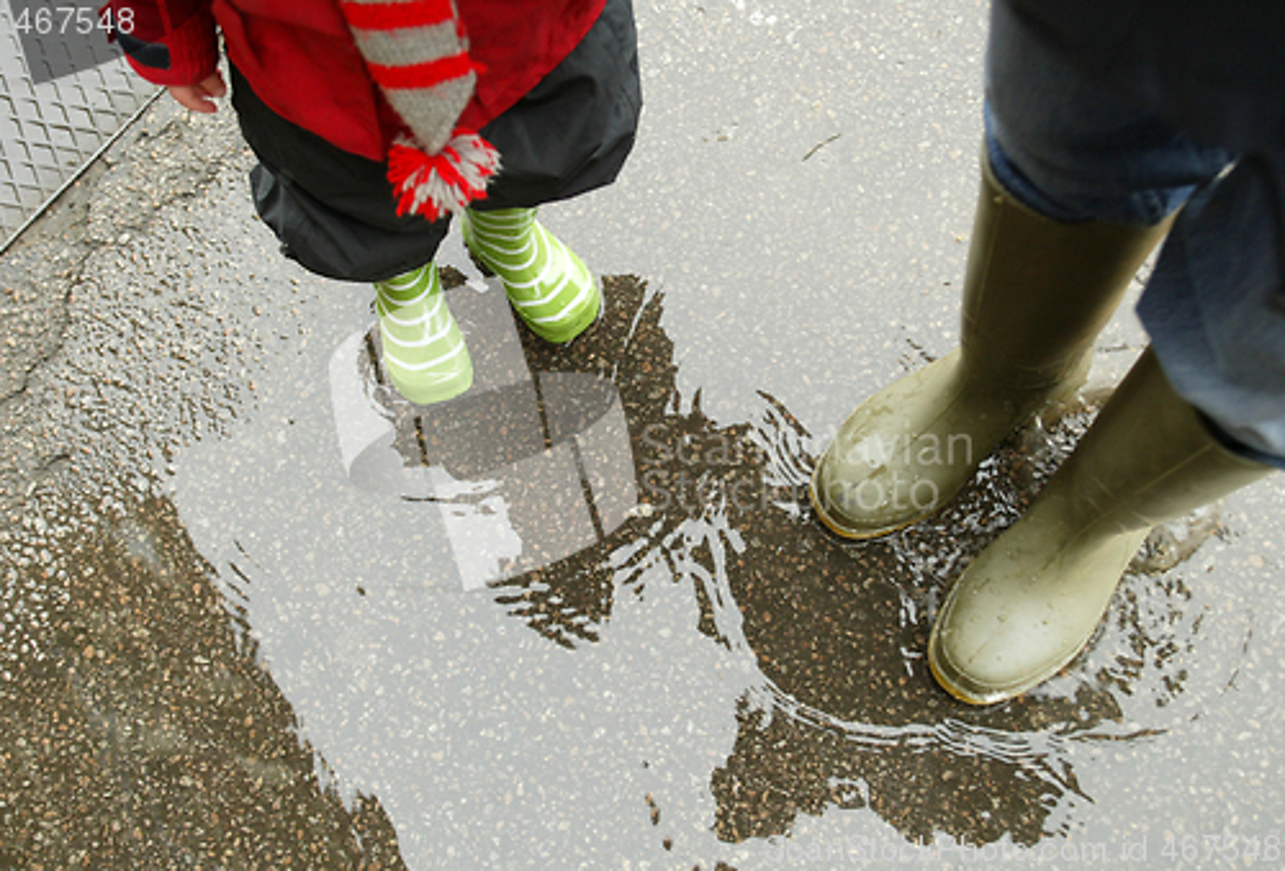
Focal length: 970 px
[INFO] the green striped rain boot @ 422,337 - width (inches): 3.1
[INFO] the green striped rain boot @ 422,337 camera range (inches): 37.8
